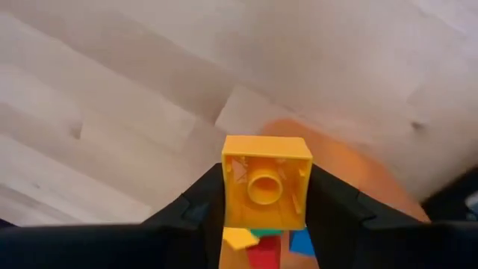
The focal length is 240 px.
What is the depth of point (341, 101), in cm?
17.7
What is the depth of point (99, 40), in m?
0.189
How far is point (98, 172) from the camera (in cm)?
26.8
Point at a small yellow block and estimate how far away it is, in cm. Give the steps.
Location: (266, 161)
Opposite edges: (264, 228), (267, 137)
Span in the image = sqrt((267 - 264)^2 + (228 - 137)^2) = 91 px
Real span: about 3.5 cm
Depth = focal length * real span / span in the image = 240 * 3.5 / 91 = 9.2 cm
